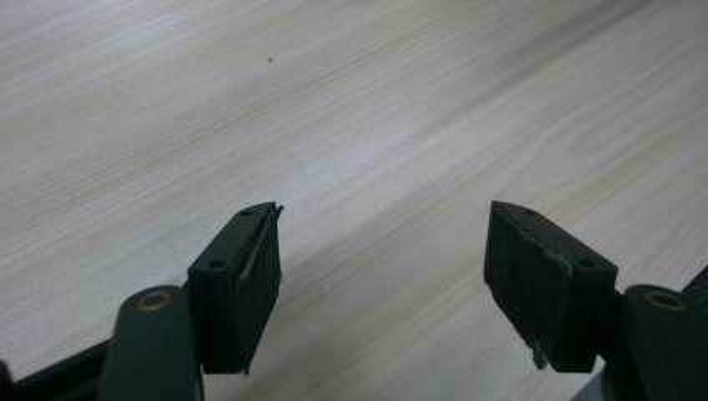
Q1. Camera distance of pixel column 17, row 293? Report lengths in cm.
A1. 11.3 centimeters

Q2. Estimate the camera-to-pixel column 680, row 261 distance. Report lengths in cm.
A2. 14.6 centimeters

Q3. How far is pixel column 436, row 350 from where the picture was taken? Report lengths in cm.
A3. 12.3 centimeters

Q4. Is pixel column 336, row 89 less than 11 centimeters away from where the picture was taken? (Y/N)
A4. N

